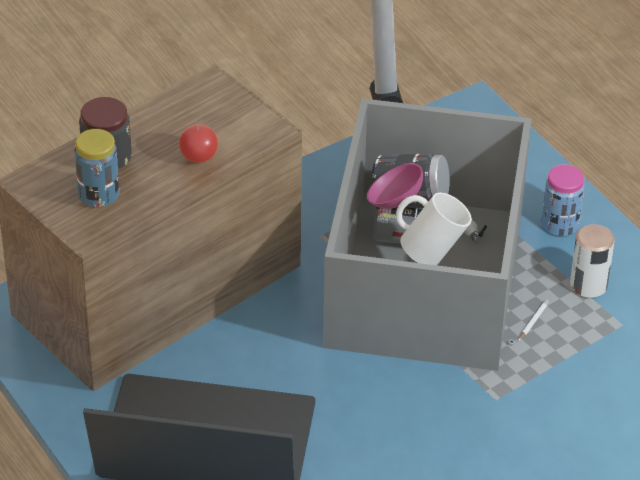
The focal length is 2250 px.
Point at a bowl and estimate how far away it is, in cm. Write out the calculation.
Location: (396, 186)
Edge pixels: (371, 203), (421, 169)
Apparent span = √((421 − 371)² + (203 − 169)²) = 60 px
Actual span ≈ 10.3 cm
Depth = focal length × actual span / apparent span = 2250 × 10.3 / 60 = 386.2 cm
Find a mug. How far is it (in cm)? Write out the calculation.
Location: (433, 227)
Edge pixels: (405, 251), (449, 195)
Apparent span = √((449 − 405)² + (251 − 195)²) = 71 px
Actual span ≈ 12.3 cm
Depth = focal length × actual span / apparent span = 2250 × 12.3 / 71 = 389.8 cm
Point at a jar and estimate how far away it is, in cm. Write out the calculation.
Location: (96, 168)
Edge pixels: (94, 129), (99, 206)
Apparent span = √((99 − 94)² + (206 − 129)²) = 77 px
Actual span ≈ 12.6 cm
Depth = focal length × actual span / apparent span = 2250 × 12.6 / 77 = 368.2 cm
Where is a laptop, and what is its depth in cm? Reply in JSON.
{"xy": [197, 442], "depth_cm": 347.9}
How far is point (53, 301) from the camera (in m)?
3.706
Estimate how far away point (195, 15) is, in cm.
580.0
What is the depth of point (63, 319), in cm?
370.9
